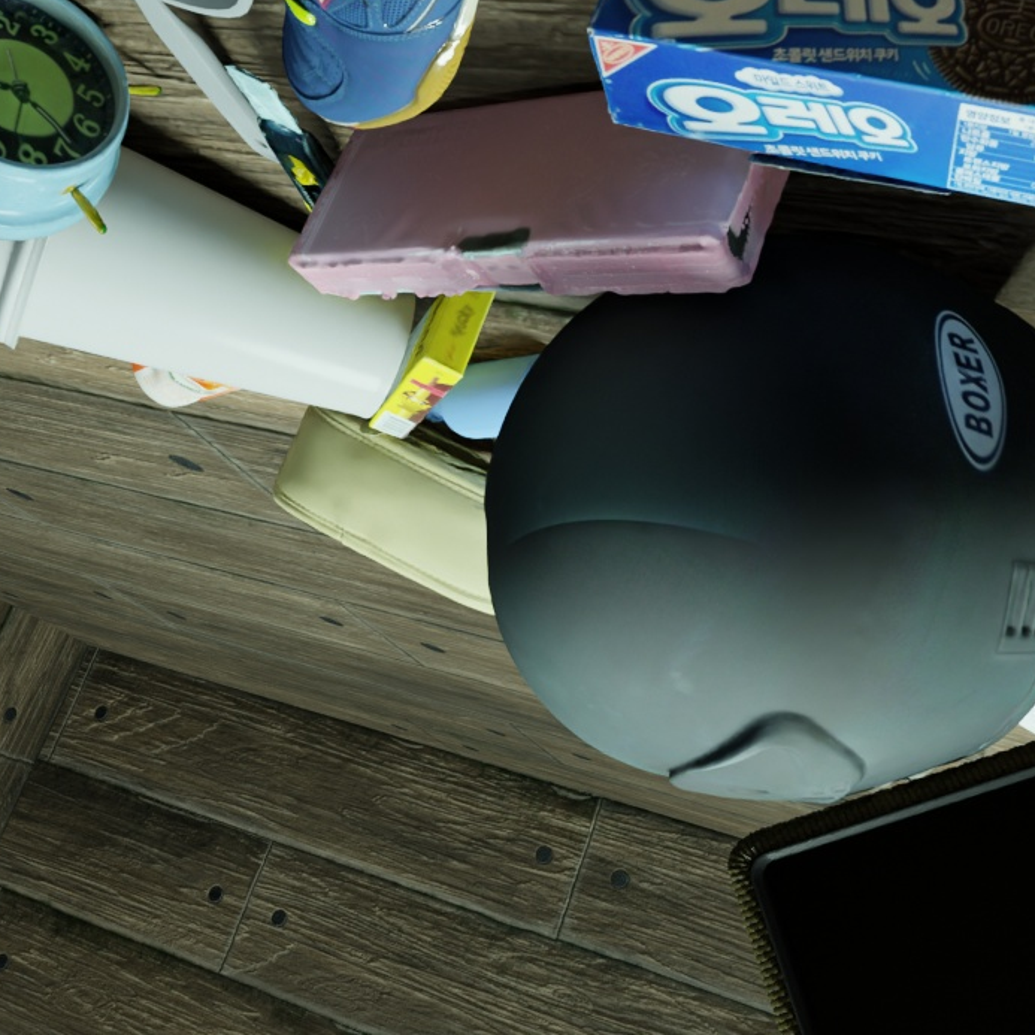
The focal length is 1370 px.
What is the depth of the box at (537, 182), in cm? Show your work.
Opposite edges: (320, 191), (782, 191)
True size ≈ 19.4 cm
Size in pixels = 782 - 320 = 462 px
Distance from the camera = focal length * true size / size in pixels = 1370 * 19.4 / 462 = 57.5 cm
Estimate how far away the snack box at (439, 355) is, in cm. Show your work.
Opposite edges: (471, 291), (397, 438)
True size ≈ 9.9 cm
Size in pixels = sqrt((471 - 397)^2 + (438 - 291)^2) = 165 px
Distance from the camera = focal length * true size / size in pixels = 1370 * 9.9 / 165 = 82.2 cm
